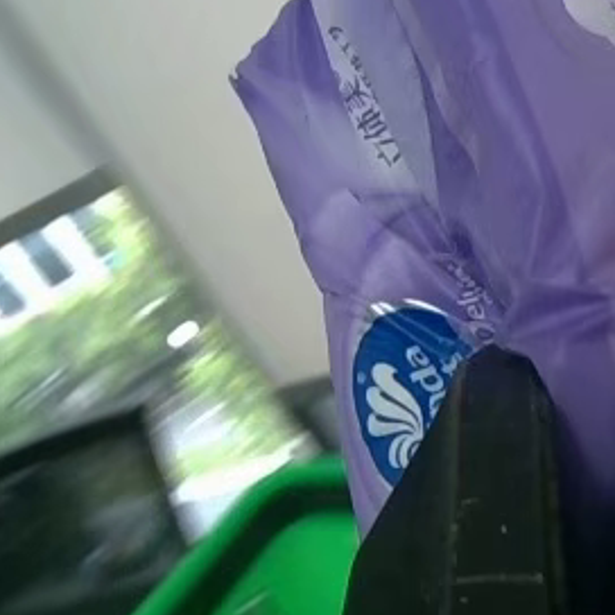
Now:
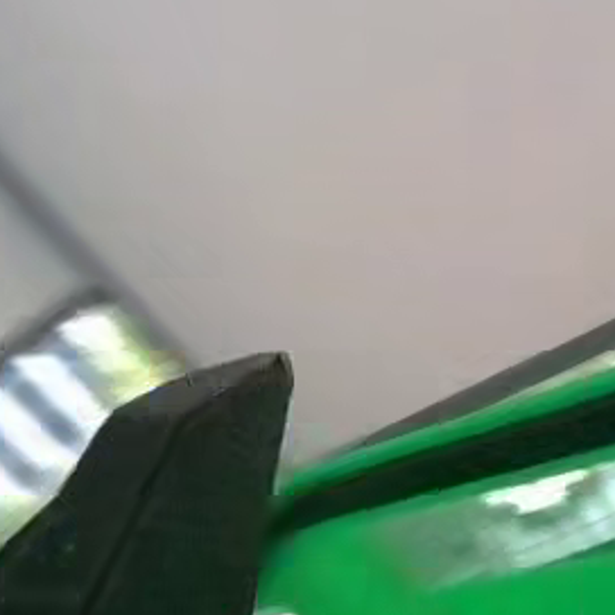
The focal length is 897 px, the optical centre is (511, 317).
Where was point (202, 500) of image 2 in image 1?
on the gripper
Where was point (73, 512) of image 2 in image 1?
on the gripper
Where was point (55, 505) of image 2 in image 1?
on the gripper
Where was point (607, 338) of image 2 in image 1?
out of view
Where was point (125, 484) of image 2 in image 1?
on the gripper
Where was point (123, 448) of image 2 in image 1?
on the gripper
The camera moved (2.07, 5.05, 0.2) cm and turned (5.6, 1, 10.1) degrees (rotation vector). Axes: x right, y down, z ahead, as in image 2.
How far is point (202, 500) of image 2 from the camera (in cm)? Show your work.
Same point in image 1: it moves with the camera, so can't triangulate
Depth by eye ~ 7.7 cm
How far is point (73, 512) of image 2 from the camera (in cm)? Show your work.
Same point in image 1: it moves with the camera, so can't triangulate
Depth by eye ~ 6.6 cm
